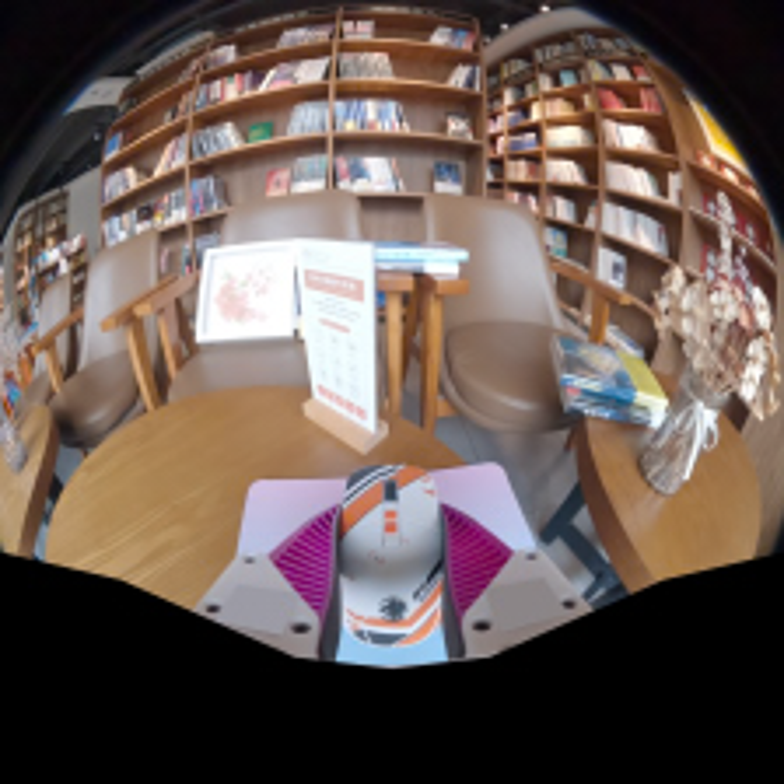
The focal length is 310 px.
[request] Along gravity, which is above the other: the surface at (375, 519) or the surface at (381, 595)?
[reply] surface at (375, 519)
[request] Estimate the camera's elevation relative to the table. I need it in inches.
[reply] 9.7
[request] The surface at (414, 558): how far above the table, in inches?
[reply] 4.4
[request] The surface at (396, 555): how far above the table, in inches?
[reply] 4.5
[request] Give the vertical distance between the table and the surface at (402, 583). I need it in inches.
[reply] 4.1
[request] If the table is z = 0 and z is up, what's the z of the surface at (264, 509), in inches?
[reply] 0.0
